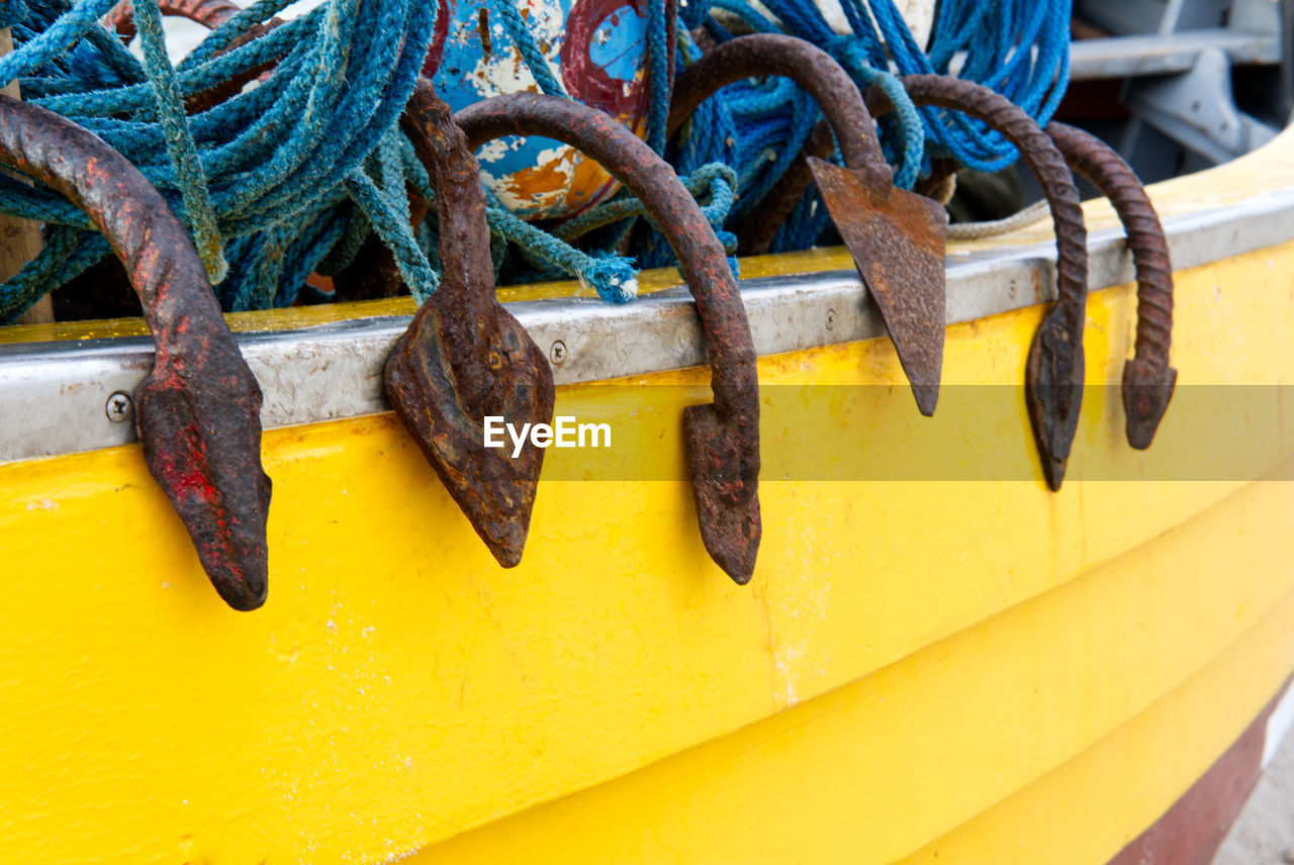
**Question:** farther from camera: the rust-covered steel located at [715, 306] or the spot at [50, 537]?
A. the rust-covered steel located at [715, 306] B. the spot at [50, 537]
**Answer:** A

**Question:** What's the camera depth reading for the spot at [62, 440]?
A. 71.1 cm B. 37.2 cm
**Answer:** A

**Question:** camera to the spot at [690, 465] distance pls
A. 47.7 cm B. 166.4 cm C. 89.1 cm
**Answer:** C

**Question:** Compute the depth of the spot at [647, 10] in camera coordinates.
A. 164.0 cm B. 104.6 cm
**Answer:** B

